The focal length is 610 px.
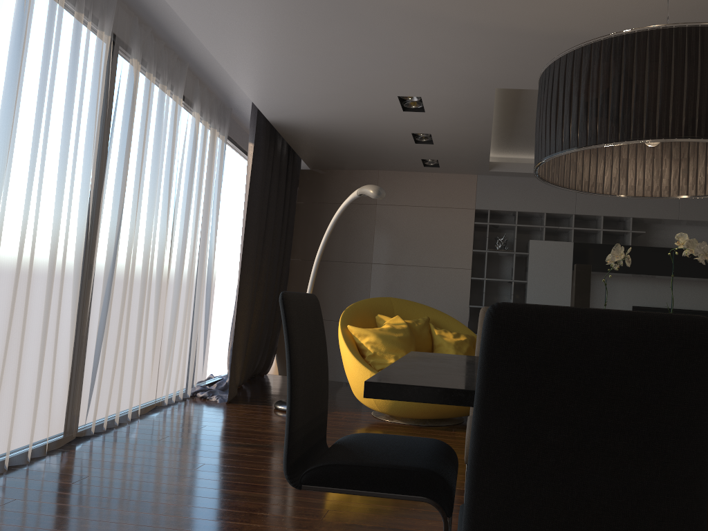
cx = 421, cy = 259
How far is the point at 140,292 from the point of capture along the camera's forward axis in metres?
4.24

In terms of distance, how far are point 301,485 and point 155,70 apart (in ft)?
11.5

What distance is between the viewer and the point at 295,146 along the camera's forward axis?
6332 mm

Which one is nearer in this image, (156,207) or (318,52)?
(318,52)

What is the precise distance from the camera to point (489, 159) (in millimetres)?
6960

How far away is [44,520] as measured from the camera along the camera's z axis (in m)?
2.41

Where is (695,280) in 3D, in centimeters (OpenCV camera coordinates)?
(320, 24, 709)

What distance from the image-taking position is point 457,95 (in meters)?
4.46

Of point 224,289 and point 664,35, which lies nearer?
point 664,35

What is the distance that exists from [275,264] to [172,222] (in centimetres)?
189

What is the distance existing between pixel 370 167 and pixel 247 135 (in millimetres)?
1407

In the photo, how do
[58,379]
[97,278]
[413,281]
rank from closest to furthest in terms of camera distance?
[58,379] < [97,278] < [413,281]

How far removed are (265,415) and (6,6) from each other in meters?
3.21

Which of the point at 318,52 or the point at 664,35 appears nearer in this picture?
the point at 664,35

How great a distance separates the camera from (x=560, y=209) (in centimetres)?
694

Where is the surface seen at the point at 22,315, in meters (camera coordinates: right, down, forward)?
(-1.97, 0.28, 3.00)

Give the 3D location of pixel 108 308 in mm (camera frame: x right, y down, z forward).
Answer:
(-1928, 299, 3750)

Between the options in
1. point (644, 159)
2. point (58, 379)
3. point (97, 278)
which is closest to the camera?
point (644, 159)

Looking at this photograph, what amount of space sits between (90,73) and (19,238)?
43.2 inches

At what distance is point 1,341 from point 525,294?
5.37 m

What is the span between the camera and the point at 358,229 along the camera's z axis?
7169 millimetres

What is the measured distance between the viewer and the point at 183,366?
5128 millimetres

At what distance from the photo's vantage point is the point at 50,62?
10.2 feet
